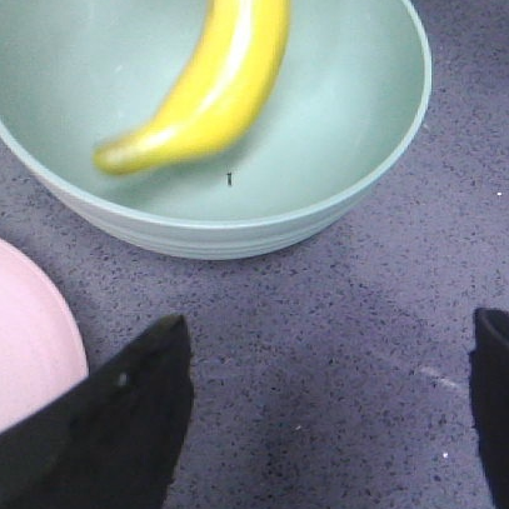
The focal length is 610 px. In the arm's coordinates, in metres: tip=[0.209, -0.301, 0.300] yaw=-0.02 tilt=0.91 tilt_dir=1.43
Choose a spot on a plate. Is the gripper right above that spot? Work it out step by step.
Plate: at (6, 344)
Going straight down, the gripper lands at: (246, 498)
Gap right in the image ≈ -0.111 m
Gap up in the image ≈ 0.058 m
Image right, in the arm's axes = (cos(yaw), sin(yaw)) = (cos(-0.02), sin(-0.02)) = (1.000, -0.020)
Image up, in the arm's axes = (-sin(yaw), cos(yaw)) = (0.020, 1.000)
Move = gap right × image right + gap up × image up = -0.111 × (1.000, -0.020) + 0.058 × (0.020, 1.000) = (-0.110, 0.060) m
Goal = tip + move = (0.209, -0.301) + (-0.110, 0.060) = (0.099, -0.241) m
Length of the move = √((-0.110)² + 0.060²) = 0.125 m
Lined up (within 0.02 m)? 0.125 ≥ 0.02, so no
